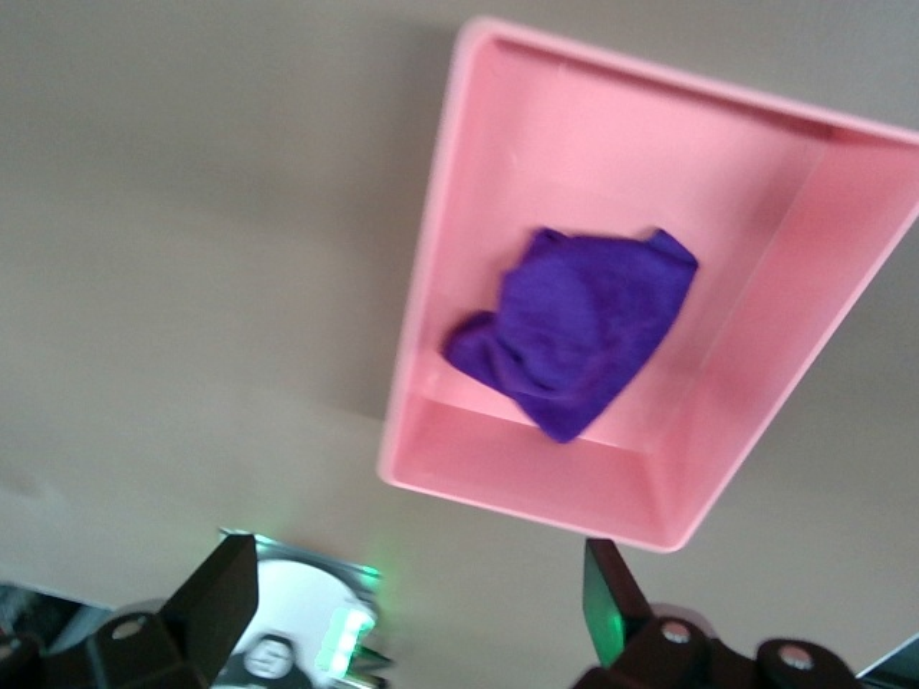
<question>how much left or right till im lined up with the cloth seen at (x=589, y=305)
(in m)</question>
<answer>I'd say 0.10 meters to the right.</answer>
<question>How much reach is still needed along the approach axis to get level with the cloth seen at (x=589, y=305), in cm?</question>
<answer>Something like 24 centimeters.</answer>
